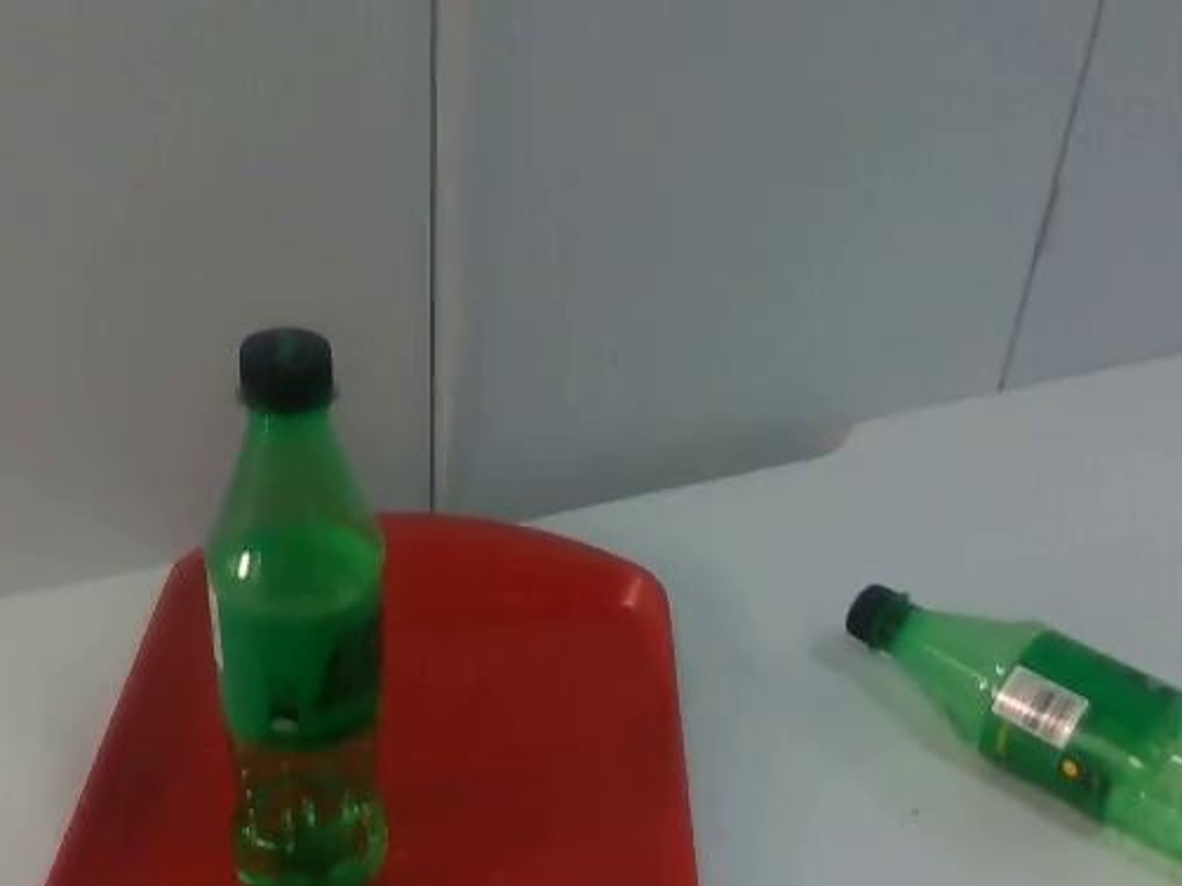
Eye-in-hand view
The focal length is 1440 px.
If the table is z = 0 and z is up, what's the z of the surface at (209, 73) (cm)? Roughly 25.2 cm
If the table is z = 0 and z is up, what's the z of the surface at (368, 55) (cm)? Roughly 25.3 cm
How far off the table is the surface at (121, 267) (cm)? Roughly 16.8 cm
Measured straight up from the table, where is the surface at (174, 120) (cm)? Roughly 23.3 cm
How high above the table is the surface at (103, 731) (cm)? Roughly 0.0 cm
